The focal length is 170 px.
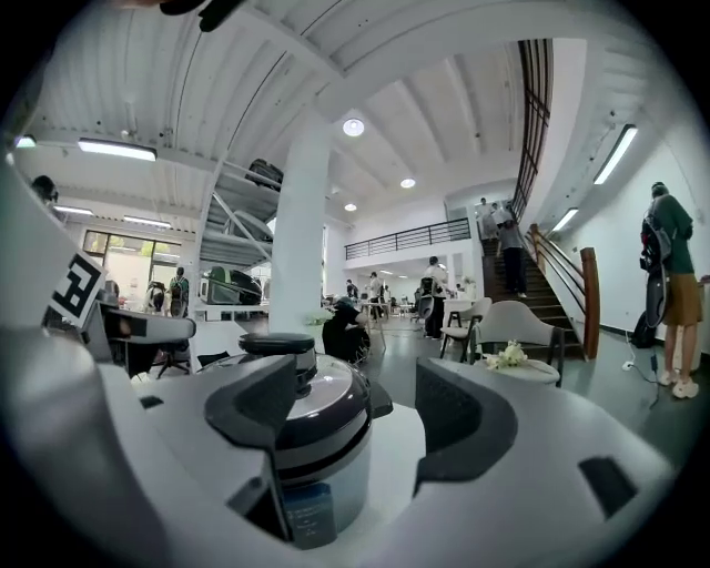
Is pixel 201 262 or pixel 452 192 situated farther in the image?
pixel 452 192

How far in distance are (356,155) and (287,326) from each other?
652.1 centimetres

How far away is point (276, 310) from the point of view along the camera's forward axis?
35.13 inches

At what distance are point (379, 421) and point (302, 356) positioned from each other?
0.364 m

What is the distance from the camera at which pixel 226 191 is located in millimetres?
1016

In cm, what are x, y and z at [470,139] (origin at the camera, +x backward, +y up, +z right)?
(-410.6, 479.9, 408.3)

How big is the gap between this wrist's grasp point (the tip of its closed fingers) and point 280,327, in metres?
0.869

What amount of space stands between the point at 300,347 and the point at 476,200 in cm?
718.1

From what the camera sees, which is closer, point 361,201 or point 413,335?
point 413,335

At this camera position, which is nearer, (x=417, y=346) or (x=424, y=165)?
(x=417, y=346)

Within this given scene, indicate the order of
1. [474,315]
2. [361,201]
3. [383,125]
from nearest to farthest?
[474,315], [383,125], [361,201]

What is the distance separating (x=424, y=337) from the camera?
3084 mm

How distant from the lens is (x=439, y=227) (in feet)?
18.956

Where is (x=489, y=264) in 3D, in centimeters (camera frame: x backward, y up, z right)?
(-178.0, 16.2, 172.7)

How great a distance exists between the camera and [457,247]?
5274 millimetres

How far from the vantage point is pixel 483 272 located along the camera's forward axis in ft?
5.973

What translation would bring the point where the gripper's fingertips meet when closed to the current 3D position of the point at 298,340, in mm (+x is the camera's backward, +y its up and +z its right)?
(-83, -22, -58)

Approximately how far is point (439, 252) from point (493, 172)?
11.799 feet

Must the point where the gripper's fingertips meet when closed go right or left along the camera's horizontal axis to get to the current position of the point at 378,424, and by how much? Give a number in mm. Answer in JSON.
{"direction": "right", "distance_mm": 73}

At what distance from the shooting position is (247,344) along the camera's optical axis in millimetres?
170

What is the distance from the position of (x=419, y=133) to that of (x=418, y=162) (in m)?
1.369

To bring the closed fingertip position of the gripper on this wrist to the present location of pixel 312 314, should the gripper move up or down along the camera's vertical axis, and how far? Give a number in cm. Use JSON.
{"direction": "down", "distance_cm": 8.0}

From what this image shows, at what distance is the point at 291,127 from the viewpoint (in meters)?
1.441

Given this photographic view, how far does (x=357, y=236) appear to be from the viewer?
7.950 meters

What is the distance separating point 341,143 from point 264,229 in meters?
5.504

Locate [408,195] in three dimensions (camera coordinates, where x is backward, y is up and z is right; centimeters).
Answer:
(-651.0, 345.4, 235.0)

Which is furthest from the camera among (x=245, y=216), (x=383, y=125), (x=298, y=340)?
(x=383, y=125)
